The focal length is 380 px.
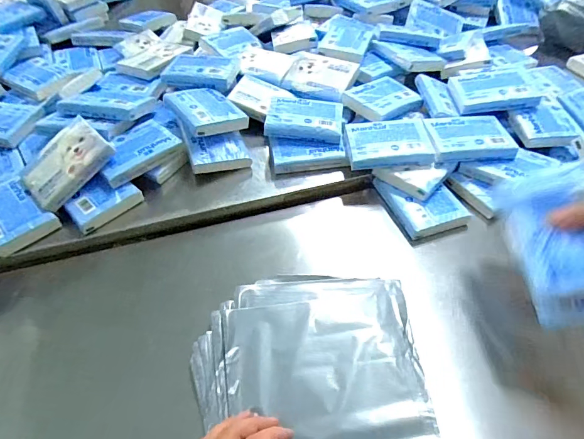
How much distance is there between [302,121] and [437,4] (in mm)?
465

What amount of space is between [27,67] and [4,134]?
0.559 feet

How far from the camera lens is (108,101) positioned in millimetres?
566

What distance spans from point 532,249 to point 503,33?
2.009ft

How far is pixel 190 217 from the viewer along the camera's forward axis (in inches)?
21.00

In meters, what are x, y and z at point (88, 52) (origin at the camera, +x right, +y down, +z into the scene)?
(-0.406, -0.333, 0.763)

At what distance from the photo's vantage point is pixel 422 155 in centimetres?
53.0

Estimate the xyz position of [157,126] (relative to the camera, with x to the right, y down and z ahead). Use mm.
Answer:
(-202, -140, 574)

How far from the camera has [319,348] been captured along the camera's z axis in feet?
1.355

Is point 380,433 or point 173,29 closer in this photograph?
point 380,433

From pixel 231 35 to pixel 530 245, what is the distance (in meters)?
0.663

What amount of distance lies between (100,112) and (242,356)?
0.414m

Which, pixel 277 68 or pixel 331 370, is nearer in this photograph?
pixel 331 370

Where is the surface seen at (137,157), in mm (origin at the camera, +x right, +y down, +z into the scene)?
(-213, -85, 527)

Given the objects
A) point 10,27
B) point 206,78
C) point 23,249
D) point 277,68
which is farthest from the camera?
point 10,27

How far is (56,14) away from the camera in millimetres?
831

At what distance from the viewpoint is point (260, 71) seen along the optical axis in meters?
0.684

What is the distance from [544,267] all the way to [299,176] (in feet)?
1.064

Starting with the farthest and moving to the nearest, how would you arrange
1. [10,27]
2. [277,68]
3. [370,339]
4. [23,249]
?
[10,27], [277,68], [23,249], [370,339]

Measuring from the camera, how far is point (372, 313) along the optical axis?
0.438 meters

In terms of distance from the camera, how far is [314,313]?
1.431ft

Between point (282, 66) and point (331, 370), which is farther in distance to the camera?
point (282, 66)

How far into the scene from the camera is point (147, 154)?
533mm
